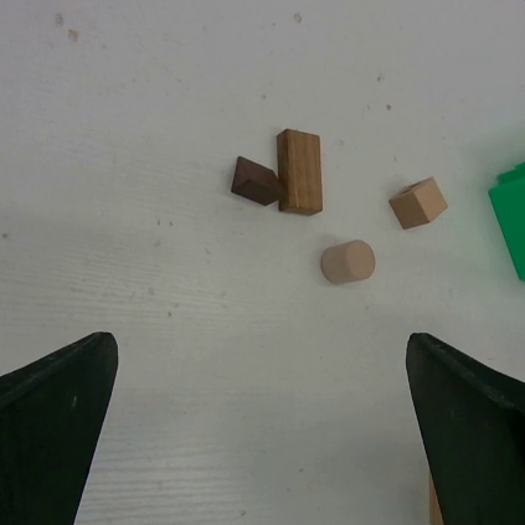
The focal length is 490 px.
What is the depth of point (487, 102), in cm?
50.7
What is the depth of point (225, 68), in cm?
34.5
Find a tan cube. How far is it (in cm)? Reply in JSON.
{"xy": [418, 202], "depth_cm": 39.0}
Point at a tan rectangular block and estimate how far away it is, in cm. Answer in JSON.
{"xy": [299, 171], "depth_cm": 35.0}
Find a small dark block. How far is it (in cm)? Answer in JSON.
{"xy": [255, 180], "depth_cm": 32.4}
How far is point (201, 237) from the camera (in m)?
0.320
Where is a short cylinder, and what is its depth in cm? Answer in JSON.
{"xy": [348, 261], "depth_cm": 34.6}
